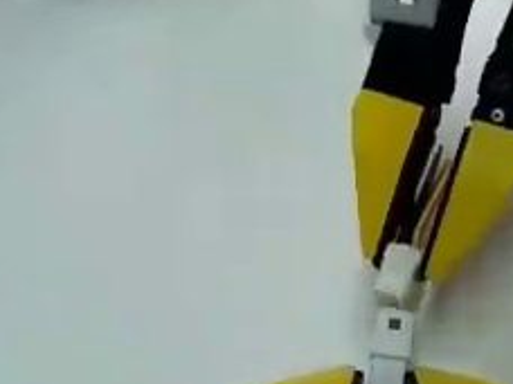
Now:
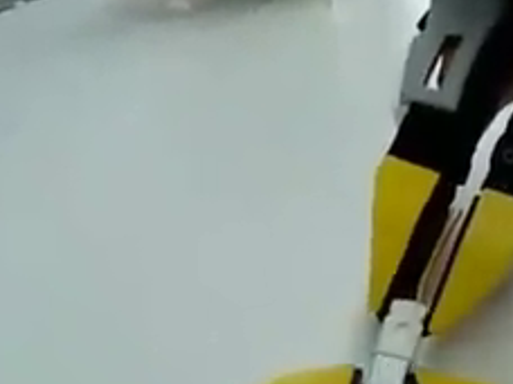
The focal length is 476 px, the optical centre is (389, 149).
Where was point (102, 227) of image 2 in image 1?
[71, 197]
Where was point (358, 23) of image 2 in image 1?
out of view
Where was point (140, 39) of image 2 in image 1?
[109, 3]
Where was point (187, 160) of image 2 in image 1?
[146, 120]
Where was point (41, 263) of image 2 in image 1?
[21, 240]
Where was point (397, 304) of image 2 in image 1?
moved
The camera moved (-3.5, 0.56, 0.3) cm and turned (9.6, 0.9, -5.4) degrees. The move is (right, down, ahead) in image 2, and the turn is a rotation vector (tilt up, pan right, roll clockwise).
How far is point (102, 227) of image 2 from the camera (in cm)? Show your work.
In image 1: (71, 197)
Lens distortion: too large to triangulate
Depth ≈ 19.8 cm
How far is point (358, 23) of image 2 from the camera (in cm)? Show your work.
In image 1: out of view, so can't triangulate
Depth ≈ 54.4 cm
